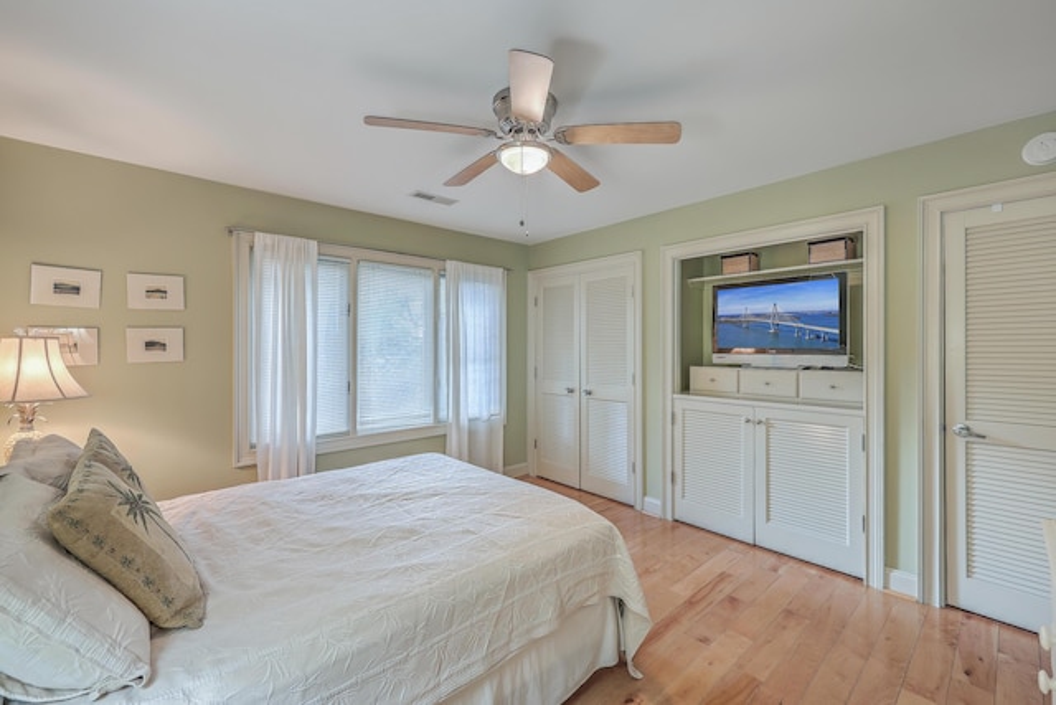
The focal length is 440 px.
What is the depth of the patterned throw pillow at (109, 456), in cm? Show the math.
Edges: (82, 453), (145, 491)
Physical span ≈ 25.5 cm
Span in pixels = √((145 − 82)² + (491 − 453)²) = 74 px
Depth = focal length × physical span / span in pixels = 440 × 25.5 / 74 = 151.6 cm
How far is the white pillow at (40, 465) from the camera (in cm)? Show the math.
Edges: (11, 451), (75, 467)
Physical span ≈ 23.2 cm
Span in pixels = √((75 − 11)² + (467 − 451)²) = 66 px
Depth = focal length × physical span / span in pixels = 440 × 23.2 / 66 = 154.7 cm
